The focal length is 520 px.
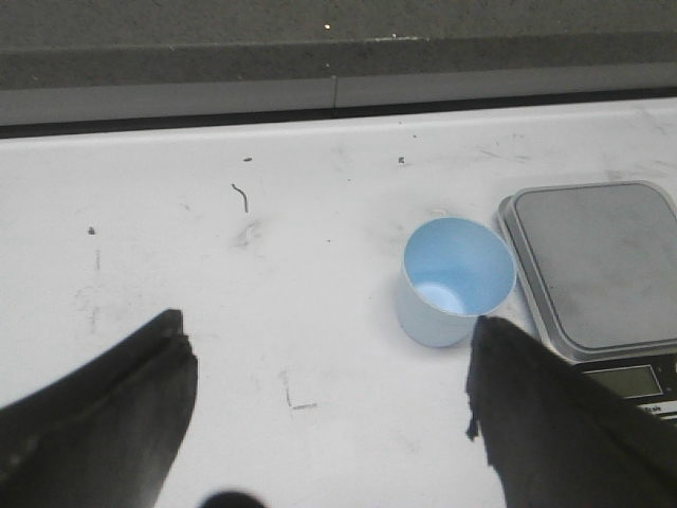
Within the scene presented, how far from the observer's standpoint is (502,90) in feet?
1.747

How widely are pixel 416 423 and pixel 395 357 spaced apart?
1.93 inches

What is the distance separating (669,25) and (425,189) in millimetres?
268

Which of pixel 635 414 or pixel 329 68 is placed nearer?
pixel 635 414

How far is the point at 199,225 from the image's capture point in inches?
17.28

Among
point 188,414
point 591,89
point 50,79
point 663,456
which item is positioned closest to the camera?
point 663,456

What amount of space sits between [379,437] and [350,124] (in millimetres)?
292

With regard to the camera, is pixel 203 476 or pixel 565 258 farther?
pixel 565 258

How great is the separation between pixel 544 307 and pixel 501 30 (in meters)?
0.243

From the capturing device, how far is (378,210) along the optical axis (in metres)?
0.462

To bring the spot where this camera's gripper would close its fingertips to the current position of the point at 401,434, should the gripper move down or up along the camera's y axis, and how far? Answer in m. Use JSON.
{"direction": "down", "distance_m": 0.106}

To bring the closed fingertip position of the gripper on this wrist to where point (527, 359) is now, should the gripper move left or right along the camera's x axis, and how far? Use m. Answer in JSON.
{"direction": "right", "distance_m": 0.033}

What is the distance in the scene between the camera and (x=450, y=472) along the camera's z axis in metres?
0.350

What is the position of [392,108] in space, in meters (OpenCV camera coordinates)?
(0.055, -0.126, 0.530)

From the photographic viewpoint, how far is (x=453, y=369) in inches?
15.33

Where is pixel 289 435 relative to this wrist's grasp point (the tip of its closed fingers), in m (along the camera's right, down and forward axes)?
(-0.033, 0.104, 0.238)

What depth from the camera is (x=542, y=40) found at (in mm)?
468

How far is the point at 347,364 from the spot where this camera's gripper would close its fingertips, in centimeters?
27.5

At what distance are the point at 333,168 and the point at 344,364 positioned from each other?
0.608 ft

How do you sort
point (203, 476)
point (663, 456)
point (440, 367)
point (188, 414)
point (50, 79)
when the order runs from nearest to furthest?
point (663, 456)
point (188, 414)
point (203, 476)
point (440, 367)
point (50, 79)

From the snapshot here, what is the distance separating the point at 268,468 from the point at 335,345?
9.5cm

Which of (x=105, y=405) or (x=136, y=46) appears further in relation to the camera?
(x=136, y=46)

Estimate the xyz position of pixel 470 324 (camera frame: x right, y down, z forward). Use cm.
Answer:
(8.6, 6.0, 34.3)

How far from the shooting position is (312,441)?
353mm

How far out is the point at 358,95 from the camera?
0.505 m

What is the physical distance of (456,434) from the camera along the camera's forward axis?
363mm

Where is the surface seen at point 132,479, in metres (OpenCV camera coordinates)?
(-0.033, 0.039, 0.084)
